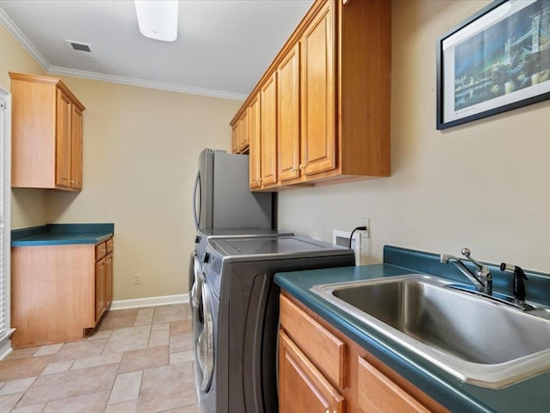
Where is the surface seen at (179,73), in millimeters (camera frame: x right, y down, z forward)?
(-1090, -1512, 3286)

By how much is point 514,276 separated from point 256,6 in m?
2.32

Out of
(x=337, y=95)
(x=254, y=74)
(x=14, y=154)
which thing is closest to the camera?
(x=337, y=95)

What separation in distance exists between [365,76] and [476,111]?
1.85ft

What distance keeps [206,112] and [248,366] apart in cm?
324

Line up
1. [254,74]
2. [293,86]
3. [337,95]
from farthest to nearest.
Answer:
1. [254,74]
2. [293,86]
3. [337,95]

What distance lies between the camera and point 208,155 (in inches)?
115

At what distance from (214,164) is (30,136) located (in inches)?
63.9

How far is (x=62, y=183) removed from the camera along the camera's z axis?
9.12 ft

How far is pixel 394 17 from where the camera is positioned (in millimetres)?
1493

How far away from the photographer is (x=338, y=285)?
3.71 feet

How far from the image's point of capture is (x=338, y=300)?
95 centimetres

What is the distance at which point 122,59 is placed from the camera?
297 cm

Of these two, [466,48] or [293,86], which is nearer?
[466,48]

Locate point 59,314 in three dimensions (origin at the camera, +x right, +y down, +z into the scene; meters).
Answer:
(-1.95, 0.98, 2.63)

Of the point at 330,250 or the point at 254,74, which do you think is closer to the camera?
the point at 330,250

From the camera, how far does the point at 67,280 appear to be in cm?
265

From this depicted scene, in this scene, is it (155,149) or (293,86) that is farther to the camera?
(155,149)

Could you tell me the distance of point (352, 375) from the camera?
31.7 inches

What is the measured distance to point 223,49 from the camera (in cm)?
276

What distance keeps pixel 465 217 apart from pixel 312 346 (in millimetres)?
804

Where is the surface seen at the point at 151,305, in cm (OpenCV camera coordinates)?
(-152, 121, 355)

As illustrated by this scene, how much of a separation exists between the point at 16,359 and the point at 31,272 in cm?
69
